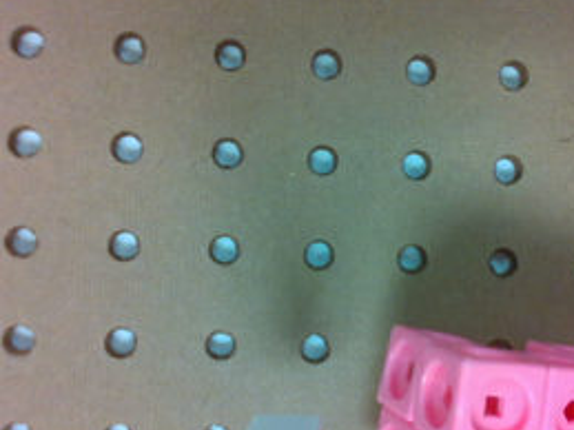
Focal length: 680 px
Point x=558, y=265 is 0 mm above the tabletop.
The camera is 182 mm above the tabletop.
